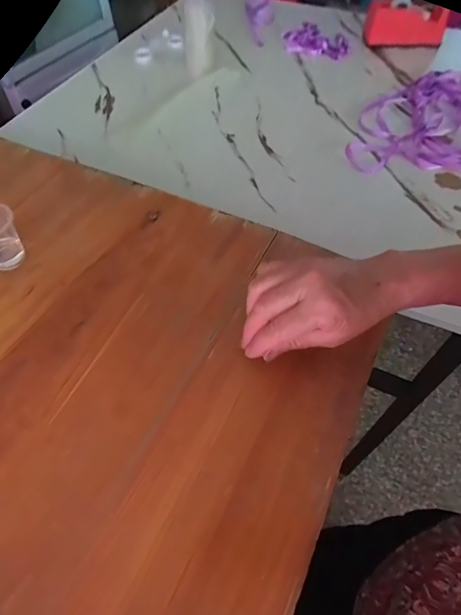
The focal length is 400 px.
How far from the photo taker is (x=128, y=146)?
2.119ft

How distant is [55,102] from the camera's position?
69.5 centimetres

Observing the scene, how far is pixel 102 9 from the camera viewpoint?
5.726 feet

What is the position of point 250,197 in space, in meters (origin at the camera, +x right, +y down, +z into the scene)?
(0.028, -0.157, 0.578)

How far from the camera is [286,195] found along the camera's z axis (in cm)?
57.5

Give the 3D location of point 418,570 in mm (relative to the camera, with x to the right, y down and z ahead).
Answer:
(167, 233, 359)

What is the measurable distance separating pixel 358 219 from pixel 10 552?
586mm

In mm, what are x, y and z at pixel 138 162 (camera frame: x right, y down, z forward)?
(-144, -228, 633)

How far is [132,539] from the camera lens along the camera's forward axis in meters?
0.289

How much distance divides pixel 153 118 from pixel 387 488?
3.218 feet

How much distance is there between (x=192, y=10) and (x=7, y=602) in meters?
0.858

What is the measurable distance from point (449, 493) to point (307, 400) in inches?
34.13

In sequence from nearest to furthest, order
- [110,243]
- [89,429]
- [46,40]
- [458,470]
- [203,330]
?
[89,429] < [203,330] < [110,243] < [458,470] < [46,40]

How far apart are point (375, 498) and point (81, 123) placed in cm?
102.6

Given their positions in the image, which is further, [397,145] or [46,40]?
[46,40]

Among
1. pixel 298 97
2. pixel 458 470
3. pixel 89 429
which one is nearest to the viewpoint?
pixel 89 429

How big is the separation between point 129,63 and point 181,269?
601 mm

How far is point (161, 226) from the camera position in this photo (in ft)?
1.515

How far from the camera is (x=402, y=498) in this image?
3.242 feet

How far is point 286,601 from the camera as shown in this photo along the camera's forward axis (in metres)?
0.272

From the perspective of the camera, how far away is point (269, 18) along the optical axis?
2.946 ft

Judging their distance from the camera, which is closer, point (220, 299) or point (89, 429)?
point (89, 429)

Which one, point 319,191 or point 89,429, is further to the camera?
point 319,191
